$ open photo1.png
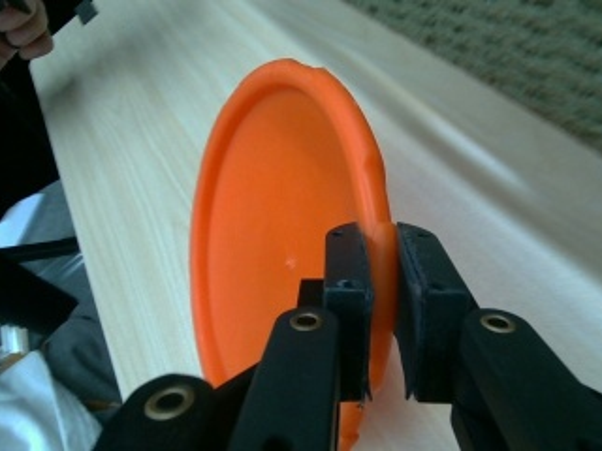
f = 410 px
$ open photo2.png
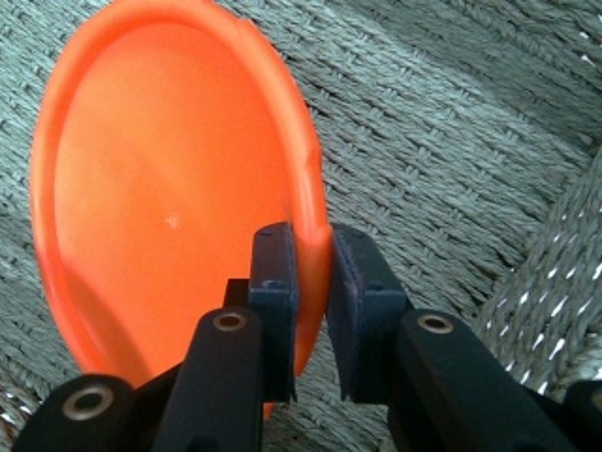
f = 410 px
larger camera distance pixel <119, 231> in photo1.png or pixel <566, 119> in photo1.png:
pixel <119, 231> in photo1.png
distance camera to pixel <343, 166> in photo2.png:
7.3 inches
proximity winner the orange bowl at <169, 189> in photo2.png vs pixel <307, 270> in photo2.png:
pixel <307, 270> in photo2.png
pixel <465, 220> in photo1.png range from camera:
7.0 inches
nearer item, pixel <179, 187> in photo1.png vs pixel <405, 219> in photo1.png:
pixel <405, 219> in photo1.png
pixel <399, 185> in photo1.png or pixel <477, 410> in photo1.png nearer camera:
pixel <477, 410> in photo1.png
